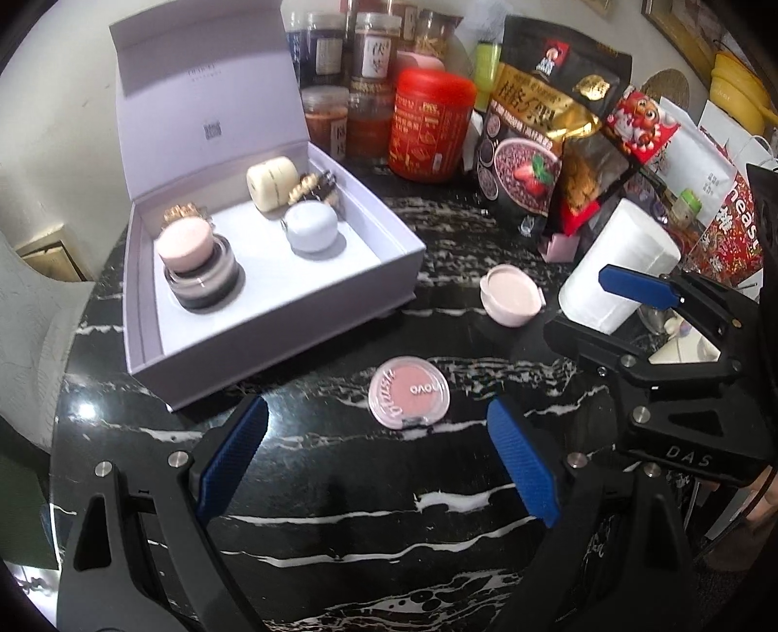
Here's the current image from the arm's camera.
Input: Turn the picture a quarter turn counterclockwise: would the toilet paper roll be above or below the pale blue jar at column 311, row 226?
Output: above
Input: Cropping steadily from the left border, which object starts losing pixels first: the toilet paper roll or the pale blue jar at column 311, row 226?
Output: the pale blue jar
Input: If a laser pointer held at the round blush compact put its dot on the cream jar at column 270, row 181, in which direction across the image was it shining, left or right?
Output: left
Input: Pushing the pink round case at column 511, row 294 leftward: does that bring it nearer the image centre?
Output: yes
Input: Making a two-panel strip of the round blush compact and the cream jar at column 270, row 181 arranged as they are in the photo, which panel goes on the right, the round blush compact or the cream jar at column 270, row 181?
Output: the round blush compact
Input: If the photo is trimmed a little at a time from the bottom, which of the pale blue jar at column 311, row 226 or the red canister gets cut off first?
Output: the pale blue jar
